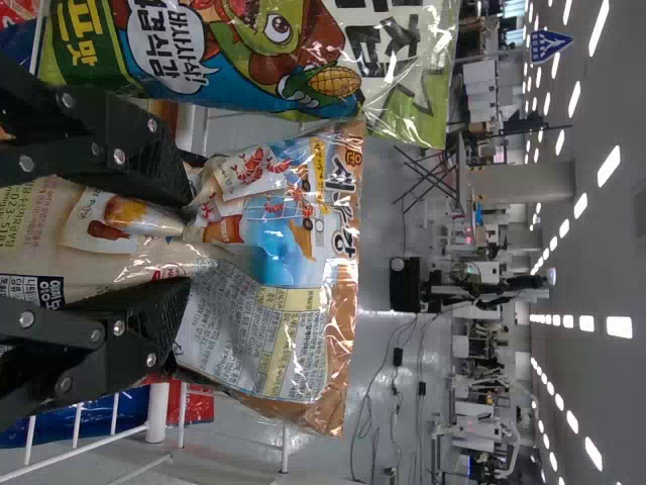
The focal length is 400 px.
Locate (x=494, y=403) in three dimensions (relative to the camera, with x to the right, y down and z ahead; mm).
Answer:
(2250, 2215, 5337)

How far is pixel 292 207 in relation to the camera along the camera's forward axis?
17.7cm

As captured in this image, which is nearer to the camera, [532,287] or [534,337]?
[532,287]

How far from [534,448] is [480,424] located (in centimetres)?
80.0

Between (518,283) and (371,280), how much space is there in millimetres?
1333

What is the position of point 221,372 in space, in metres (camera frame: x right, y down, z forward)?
(-0.047, 0.059, 0.177)

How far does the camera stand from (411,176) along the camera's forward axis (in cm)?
448.5

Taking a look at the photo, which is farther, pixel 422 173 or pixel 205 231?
pixel 422 173

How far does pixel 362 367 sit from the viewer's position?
10.292 feet

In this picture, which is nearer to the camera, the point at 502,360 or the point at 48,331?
the point at 48,331

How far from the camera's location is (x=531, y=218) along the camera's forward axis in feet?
17.36

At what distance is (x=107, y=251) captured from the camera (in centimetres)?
15.7

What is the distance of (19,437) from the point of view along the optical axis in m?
0.22

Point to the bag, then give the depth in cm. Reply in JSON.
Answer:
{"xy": [289, 253], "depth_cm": 17.1}

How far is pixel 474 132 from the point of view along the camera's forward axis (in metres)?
5.69

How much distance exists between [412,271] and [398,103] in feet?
11.52

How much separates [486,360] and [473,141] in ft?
10.09

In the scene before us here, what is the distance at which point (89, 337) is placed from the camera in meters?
0.12
